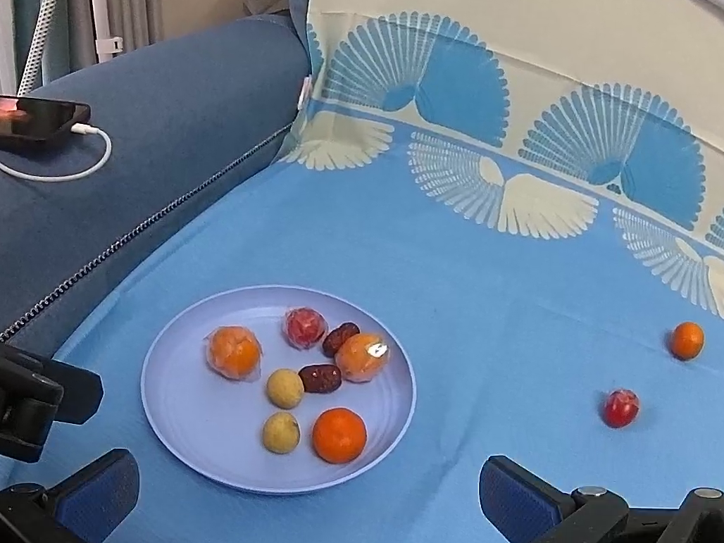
### Which vertical edge of the frame is the closest one to the phone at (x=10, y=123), right or left?
left

### After swapping the positions of the phone and the small orange fruit at (x=339, y=434) in an editor, which side of the small orange fruit at (x=339, y=434) is the phone on, right or left?
right

